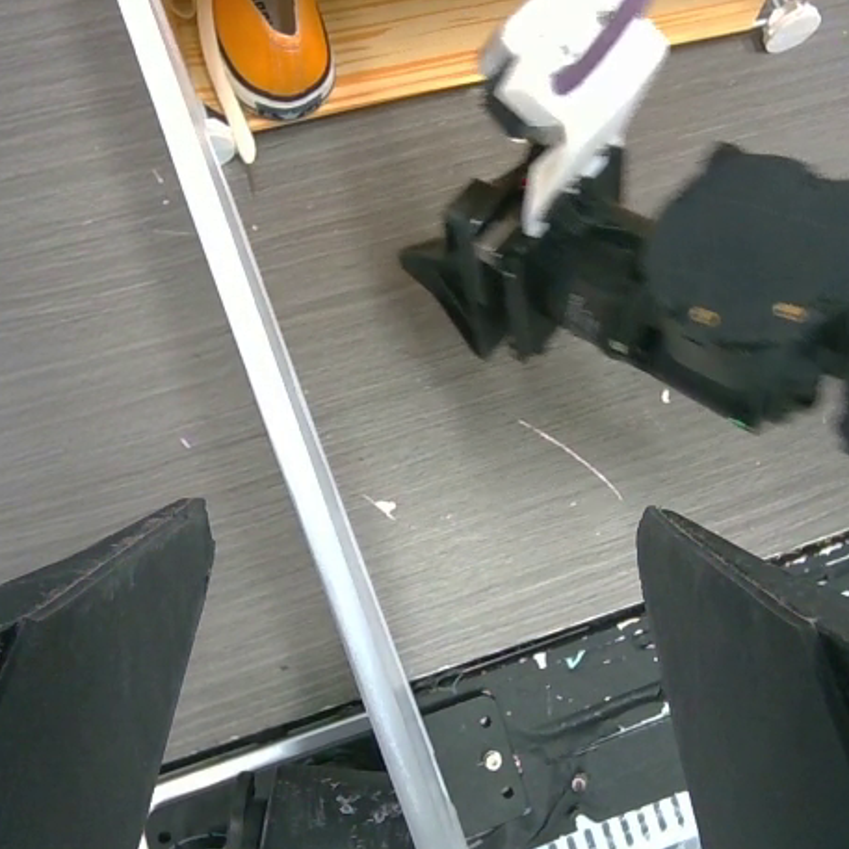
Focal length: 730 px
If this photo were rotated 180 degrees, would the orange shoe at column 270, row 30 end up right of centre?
yes
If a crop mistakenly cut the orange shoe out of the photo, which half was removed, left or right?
left
